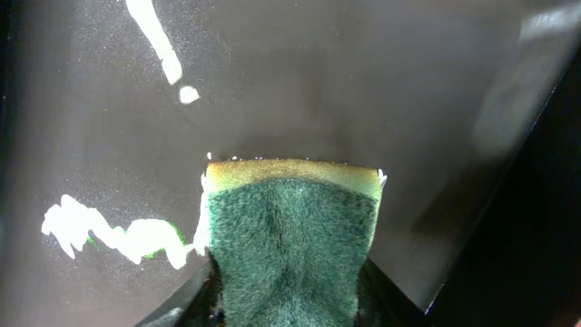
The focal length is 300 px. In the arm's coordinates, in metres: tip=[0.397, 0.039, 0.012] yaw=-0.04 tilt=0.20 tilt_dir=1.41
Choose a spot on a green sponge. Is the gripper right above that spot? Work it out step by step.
Green sponge: at (289, 208)
Where the gripper would land: (288, 268)
Gap right in the picture ≈ 0.000 m
Gap up in the picture ≈ 0.023 m
Picture right, in the arm's axes = (cos(yaw), sin(yaw)) = (cos(-0.04), sin(-0.04)) = (0.999, -0.040)
Picture up, in the arm's axes = (-sin(yaw), cos(yaw)) = (0.040, 0.999)
Move = gap right × picture right + gap up × picture up = 0.000 × (0.999, -0.040) + 0.023 × (0.040, 0.999) = (0.001, 0.023) m
Target = tip + move = (0.397, 0.039) + (0.001, 0.023) = (0.398, 0.062) m
Length of the move = √(0.001² + 0.023²) = 0.023 m
Lined up (within 0.02 m)? 0.023 ≥ 0.02, so no
